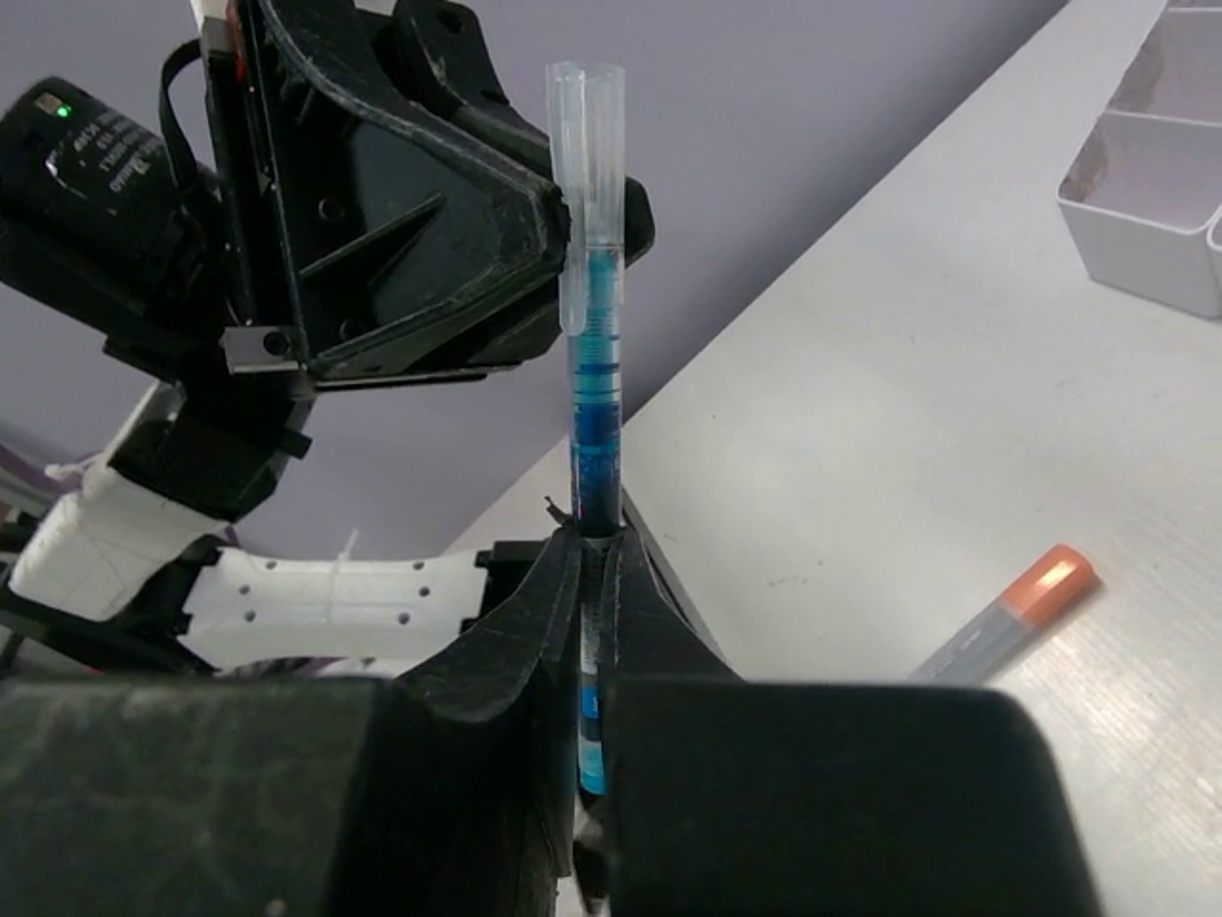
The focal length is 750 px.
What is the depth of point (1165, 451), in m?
0.388
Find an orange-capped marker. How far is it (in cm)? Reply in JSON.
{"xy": [1058, 577], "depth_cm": 37.2}
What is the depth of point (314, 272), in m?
0.169
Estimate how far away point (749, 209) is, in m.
0.688
